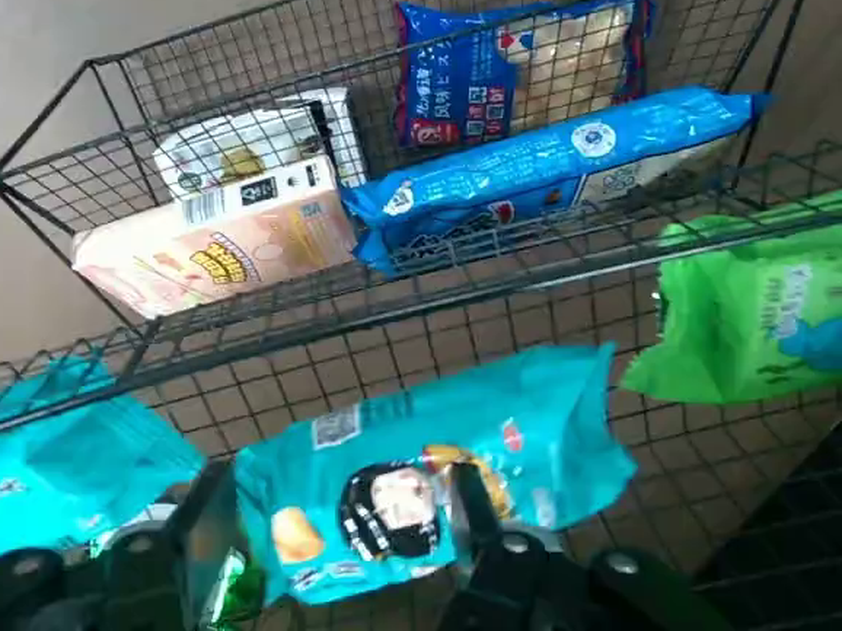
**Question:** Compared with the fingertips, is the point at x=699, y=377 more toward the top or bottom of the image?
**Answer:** The point at x=699, y=377 is closer to the top edge than the fingertips.

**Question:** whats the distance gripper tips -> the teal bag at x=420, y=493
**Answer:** It measures 2.1 centimeters.

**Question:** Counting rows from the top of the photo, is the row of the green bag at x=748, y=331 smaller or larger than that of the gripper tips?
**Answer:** The row number is smaller for the green bag at x=748, y=331.

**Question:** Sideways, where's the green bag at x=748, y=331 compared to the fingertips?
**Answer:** About 9.9 centimeters to the right.

